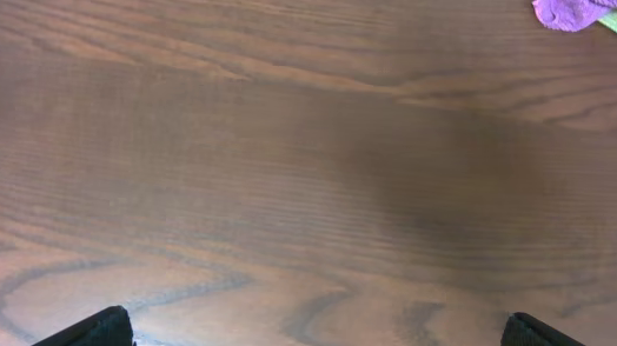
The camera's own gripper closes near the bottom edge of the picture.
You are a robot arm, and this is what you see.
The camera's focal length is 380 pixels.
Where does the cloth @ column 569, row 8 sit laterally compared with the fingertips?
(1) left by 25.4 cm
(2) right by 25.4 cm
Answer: 2
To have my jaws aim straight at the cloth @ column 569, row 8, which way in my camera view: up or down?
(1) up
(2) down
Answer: 1
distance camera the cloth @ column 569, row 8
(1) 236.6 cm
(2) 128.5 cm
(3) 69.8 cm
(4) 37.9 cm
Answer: 4
